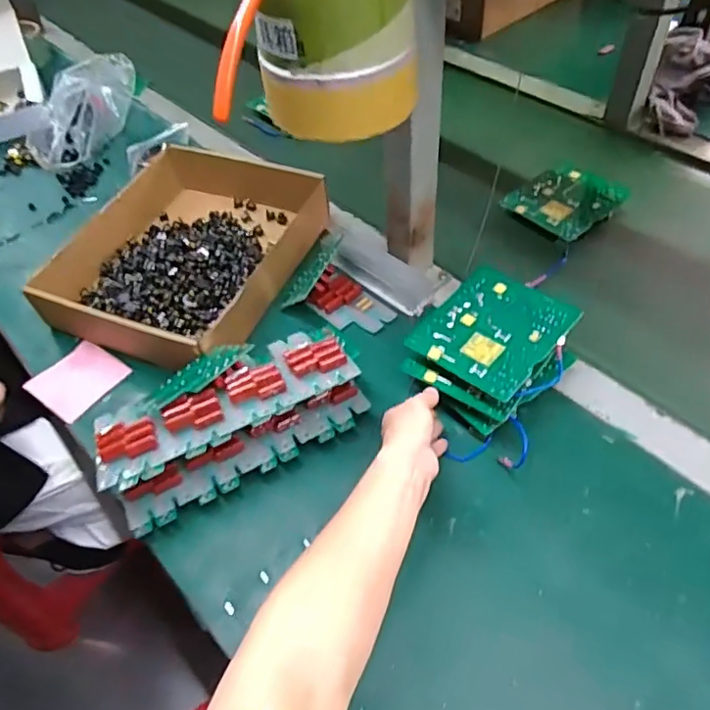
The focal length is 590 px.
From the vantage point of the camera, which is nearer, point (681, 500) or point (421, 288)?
point (681, 500)

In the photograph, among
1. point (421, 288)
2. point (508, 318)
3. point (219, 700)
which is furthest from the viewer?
point (421, 288)

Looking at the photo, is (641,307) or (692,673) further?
(641,307)

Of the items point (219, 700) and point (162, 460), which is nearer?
point (219, 700)

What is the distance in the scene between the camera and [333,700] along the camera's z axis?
30.4 cm

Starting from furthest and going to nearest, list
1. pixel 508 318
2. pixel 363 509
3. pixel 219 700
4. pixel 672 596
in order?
pixel 508 318 > pixel 672 596 > pixel 363 509 > pixel 219 700

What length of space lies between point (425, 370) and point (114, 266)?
431 millimetres

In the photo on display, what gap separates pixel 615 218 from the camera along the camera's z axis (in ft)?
2.446

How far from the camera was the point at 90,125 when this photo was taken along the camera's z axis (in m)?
0.969

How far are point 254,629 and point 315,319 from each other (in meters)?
0.435

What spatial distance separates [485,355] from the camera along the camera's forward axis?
541mm

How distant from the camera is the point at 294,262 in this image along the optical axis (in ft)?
2.366

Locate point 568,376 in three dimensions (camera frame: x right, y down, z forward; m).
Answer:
(0.213, 0.022, 0.590)

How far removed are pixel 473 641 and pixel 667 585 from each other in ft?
0.542

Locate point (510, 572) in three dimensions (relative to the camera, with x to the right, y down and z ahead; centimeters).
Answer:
(13.0, 18.2, 49.2)

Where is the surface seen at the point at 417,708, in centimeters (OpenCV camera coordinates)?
(4.7, 26.4, 43.7)

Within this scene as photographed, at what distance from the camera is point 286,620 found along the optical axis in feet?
1.041

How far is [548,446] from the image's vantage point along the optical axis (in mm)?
557

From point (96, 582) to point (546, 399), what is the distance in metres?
1.002

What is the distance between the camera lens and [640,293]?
0.708 m

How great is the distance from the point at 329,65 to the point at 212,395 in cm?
29.0

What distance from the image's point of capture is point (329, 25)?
0.413 metres

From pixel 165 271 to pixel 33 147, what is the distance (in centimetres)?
42.7
